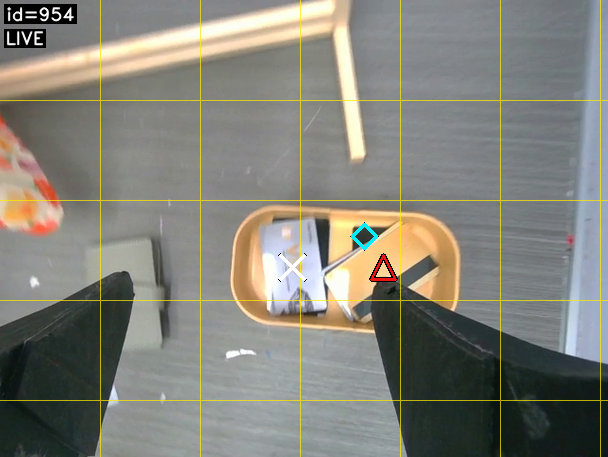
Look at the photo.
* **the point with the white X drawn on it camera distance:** 15 in
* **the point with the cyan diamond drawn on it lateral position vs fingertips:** right: 4 in
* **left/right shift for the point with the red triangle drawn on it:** right: 5 in
